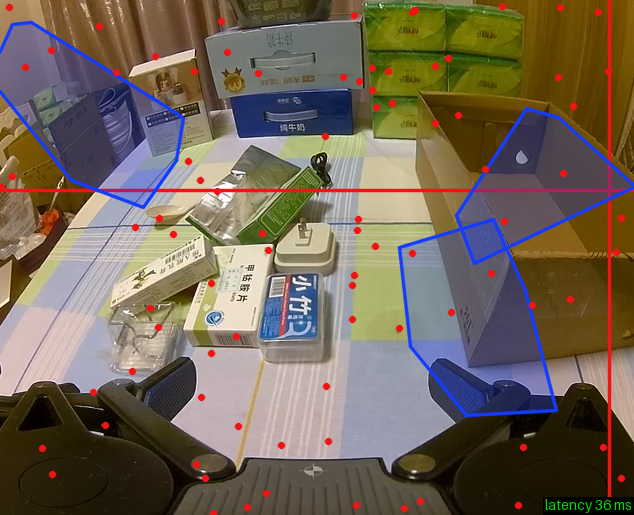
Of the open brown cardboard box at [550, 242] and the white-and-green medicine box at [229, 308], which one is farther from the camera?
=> the open brown cardboard box
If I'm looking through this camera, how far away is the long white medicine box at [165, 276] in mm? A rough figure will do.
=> 338 mm
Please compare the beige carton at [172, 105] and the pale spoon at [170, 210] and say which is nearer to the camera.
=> the pale spoon
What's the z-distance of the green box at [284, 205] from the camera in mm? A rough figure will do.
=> 401 mm
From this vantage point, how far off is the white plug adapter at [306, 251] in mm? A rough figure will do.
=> 373 mm
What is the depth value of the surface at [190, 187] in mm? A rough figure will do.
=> 554 mm
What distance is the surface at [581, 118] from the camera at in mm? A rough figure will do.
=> 697 mm
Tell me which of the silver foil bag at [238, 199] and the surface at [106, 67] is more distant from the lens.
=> the surface at [106, 67]
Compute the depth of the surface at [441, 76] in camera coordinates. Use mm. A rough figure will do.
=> 513 mm
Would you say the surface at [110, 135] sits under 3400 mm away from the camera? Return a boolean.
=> true
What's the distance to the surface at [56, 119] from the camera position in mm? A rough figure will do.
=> 947 mm
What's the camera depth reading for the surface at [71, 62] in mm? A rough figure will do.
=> 1400 mm
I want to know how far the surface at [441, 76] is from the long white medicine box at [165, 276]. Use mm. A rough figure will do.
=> 514 mm
